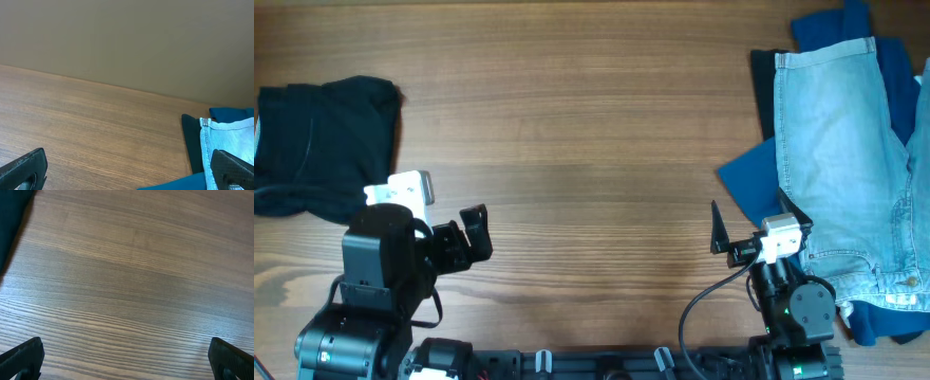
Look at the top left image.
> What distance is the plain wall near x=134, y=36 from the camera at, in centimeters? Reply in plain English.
In camera coordinates, the plain wall near x=134, y=36 has a depth of 54.9 centimeters.
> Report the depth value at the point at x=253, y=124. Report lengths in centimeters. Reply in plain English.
The camera is separated from the point at x=253, y=124 by 42.1 centimeters.
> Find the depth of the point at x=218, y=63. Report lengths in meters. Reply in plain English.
The point at x=218, y=63 is at a depth of 0.529 meters.
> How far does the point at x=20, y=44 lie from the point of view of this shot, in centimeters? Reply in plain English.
The point at x=20, y=44 appears at a camera distance of 65.2 centimeters.
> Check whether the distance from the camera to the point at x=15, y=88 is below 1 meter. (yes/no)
Yes.
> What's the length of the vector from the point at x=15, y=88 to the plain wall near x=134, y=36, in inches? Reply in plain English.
The vector from the point at x=15, y=88 to the plain wall near x=134, y=36 has a length of 16.0 inches.
